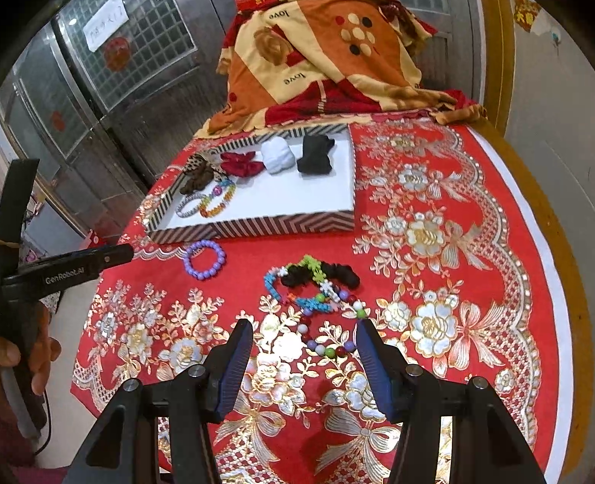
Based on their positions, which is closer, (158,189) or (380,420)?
(380,420)

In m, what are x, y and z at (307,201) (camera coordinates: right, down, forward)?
(0.014, -0.056, 0.323)

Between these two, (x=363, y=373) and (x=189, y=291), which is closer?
(x=363, y=373)

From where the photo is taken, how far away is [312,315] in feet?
0.737

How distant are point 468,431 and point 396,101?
1.914 feet

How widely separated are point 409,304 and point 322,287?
8.9 cm

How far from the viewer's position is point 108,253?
0.159 metres

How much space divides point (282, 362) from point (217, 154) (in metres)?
0.432

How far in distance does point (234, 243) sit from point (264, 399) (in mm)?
201

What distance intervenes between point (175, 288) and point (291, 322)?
0.177 m

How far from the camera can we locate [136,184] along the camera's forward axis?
1115 millimetres

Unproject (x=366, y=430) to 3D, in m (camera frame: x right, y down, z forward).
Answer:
(0.058, 0.157, 0.145)

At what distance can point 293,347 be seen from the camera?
8.24 inches

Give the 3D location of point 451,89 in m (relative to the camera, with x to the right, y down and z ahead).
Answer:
(0.398, -0.418, 0.424)

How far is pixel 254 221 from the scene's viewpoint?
0.919ft

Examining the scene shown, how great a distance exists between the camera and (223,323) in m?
0.243

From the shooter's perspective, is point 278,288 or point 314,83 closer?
point 278,288

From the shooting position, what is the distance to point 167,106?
0.786m

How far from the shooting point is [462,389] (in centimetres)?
5.7

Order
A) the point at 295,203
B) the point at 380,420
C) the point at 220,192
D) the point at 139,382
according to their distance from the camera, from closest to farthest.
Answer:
the point at 139,382, the point at 380,420, the point at 295,203, the point at 220,192

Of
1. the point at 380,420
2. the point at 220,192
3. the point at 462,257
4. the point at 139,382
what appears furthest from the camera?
the point at 220,192

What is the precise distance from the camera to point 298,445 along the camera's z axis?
149 mm

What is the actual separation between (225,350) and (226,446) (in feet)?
0.561
